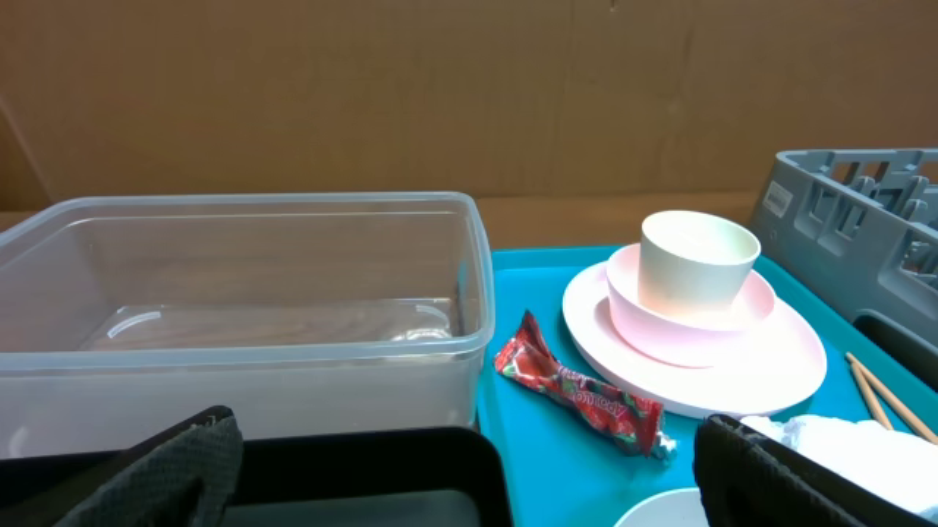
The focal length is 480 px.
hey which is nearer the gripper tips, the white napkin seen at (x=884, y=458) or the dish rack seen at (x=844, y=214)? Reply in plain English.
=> It would be the white napkin.
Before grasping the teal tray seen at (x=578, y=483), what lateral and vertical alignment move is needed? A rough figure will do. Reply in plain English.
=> 0.06 meters right and 0.15 meters down, then it's aligned.
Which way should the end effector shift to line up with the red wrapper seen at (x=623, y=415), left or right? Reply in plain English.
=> Should be right.
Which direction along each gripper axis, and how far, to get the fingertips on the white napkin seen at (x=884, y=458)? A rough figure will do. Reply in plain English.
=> Using the gripper's own axes, the move from the fingertips to the white napkin seen at (x=884, y=458) is 0.21 meters right, 0.12 meters down and 0.10 meters forward.
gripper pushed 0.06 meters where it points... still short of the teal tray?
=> Yes.
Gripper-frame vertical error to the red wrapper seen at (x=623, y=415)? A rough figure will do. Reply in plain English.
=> For the arm to point straight at the red wrapper seen at (x=623, y=415), its up/down shift in gripper coordinates is 0.12 meters down.
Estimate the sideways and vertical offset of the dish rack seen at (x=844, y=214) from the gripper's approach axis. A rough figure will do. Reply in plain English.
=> The sideways and vertical offset from the gripper's axis to the dish rack seen at (x=844, y=214) is 0.31 meters right and 0.06 meters down.
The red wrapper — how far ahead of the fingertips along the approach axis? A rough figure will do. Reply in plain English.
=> 0.14 meters along the approach axis.
